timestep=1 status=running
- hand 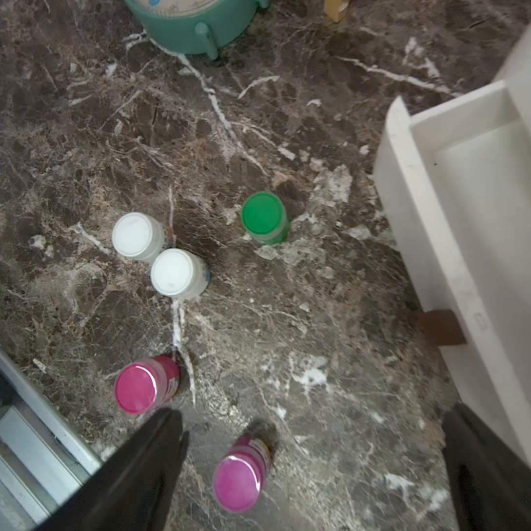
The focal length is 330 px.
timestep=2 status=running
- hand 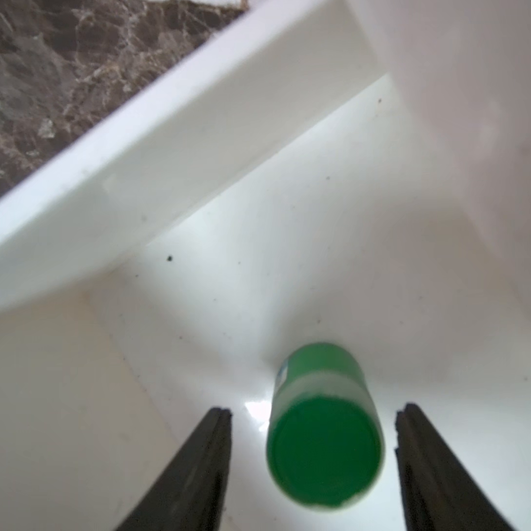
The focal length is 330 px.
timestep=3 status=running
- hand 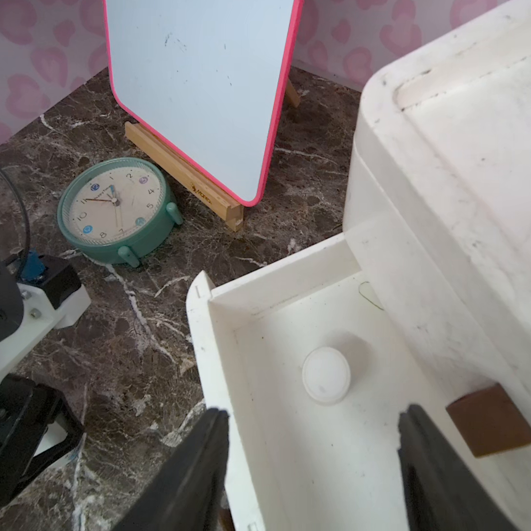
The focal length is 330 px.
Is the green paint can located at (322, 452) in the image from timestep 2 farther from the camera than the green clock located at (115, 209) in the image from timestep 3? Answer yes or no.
No.
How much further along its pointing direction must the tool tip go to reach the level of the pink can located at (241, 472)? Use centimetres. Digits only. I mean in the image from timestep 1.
6
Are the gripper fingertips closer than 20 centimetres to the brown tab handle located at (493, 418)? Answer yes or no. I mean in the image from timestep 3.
Yes.
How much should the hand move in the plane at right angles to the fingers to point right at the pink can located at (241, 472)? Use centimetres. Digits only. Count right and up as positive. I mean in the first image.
[-4, -13]
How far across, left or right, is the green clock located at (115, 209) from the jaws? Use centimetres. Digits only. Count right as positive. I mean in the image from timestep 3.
-23
